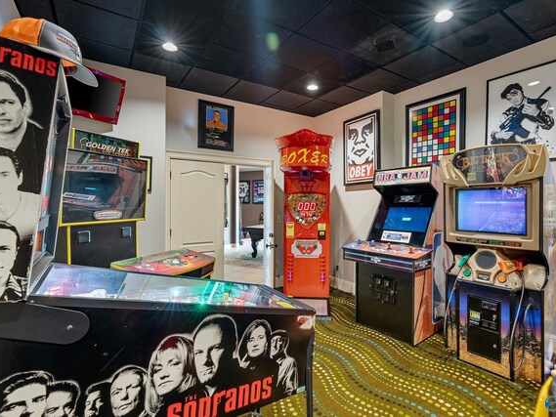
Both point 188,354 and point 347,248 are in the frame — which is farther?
point 347,248

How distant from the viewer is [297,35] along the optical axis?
2557mm

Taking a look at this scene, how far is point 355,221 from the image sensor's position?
4.31m

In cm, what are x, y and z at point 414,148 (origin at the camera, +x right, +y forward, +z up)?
(180, 367, 78)

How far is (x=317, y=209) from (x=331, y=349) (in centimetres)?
165

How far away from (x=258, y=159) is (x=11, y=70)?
3803mm

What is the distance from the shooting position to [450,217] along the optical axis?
98.5 inches

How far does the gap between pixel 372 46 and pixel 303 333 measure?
2.67 metres

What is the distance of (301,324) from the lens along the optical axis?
1306mm

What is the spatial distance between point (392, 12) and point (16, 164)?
257 centimetres

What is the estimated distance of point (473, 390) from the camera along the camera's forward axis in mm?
2075

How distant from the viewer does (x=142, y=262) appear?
2186mm

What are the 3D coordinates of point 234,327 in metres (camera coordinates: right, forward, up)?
(-0.17, 1.13, -0.47)

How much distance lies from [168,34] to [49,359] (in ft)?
8.76

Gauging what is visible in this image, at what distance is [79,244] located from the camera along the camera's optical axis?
2204mm

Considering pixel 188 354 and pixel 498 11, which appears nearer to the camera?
pixel 188 354

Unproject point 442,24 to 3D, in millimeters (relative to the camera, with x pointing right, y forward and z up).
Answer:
(1396, 2364, 1559)

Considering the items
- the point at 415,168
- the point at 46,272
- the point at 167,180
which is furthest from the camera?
the point at 167,180

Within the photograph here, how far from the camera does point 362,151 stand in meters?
4.13

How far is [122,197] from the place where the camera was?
8.06ft

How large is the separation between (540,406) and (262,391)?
0.98 metres

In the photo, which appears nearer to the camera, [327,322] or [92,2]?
[92,2]

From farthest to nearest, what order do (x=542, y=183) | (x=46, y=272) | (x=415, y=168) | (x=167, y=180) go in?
(x=167, y=180) → (x=415, y=168) → (x=542, y=183) → (x=46, y=272)
